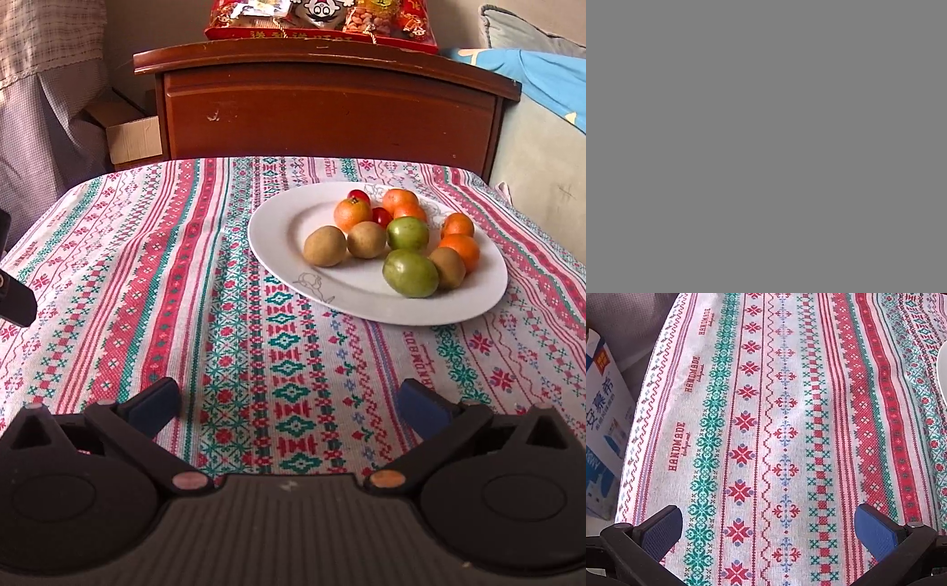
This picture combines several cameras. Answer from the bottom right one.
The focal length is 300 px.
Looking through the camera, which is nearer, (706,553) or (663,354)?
(706,553)

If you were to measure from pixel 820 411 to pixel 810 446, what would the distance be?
32 millimetres

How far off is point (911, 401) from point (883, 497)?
3.88 inches

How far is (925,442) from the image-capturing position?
0.23 meters

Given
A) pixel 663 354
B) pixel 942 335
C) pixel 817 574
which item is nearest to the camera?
pixel 817 574

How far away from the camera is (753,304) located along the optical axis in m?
0.31

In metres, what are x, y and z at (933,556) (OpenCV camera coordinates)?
(0.054, 0.038, 0.082)

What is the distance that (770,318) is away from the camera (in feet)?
0.99

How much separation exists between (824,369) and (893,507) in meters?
0.14

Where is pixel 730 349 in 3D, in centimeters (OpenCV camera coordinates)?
(-3.4, -8.5, 27.8)

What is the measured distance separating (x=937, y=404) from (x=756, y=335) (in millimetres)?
190

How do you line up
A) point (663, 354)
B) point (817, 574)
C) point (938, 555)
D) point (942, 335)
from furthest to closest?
point (942, 335) → point (663, 354) → point (817, 574) → point (938, 555)

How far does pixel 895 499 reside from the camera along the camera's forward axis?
209 millimetres

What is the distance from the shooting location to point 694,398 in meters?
0.25

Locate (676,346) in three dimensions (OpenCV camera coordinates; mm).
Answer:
(-88, -91, 277)

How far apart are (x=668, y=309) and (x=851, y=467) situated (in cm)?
41.2

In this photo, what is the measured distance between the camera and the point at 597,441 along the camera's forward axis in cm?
45.0

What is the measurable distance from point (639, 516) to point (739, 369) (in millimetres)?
152

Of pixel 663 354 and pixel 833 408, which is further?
pixel 663 354

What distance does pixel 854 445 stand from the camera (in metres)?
0.23

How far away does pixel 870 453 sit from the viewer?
0.752ft

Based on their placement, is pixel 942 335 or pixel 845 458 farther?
pixel 942 335

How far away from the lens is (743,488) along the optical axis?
212 mm
